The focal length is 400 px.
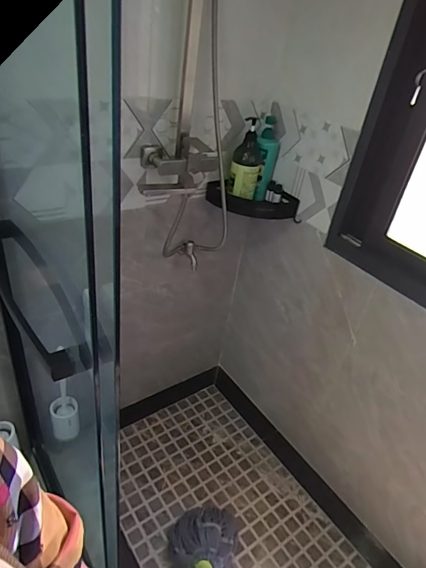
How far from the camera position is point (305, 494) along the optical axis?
1.457m

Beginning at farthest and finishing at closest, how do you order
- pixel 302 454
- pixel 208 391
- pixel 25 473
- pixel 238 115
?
pixel 208 391
pixel 302 454
pixel 238 115
pixel 25 473

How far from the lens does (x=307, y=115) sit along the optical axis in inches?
45.38

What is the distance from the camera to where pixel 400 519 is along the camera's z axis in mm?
1293

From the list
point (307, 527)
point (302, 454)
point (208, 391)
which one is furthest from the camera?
point (208, 391)

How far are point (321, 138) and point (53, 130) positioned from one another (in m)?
0.719

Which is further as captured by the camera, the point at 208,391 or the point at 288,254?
the point at 208,391

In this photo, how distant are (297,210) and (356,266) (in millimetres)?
256

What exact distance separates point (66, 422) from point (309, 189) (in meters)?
1.122

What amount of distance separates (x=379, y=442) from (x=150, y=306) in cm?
88.0

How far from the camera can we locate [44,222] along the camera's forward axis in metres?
1.023

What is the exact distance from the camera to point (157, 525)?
131.3 centimetres

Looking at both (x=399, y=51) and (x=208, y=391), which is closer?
(x=399, y=51)

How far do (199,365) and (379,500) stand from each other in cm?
84.6

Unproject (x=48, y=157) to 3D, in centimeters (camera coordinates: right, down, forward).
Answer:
(-37.5, -28.8, 91.5)

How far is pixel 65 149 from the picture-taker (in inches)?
36.59

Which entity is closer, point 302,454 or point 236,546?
point 236,546

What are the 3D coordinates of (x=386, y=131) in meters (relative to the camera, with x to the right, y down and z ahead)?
(0.445, -0.390, 1.031)

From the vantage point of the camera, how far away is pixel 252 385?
5.532 ft

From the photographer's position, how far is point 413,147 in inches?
39.85

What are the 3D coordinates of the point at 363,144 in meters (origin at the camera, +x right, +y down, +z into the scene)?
(0.398, -0.370, 1.065)

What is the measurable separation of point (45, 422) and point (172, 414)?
0.495 m

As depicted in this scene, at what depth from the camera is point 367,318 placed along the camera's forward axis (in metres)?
1.173
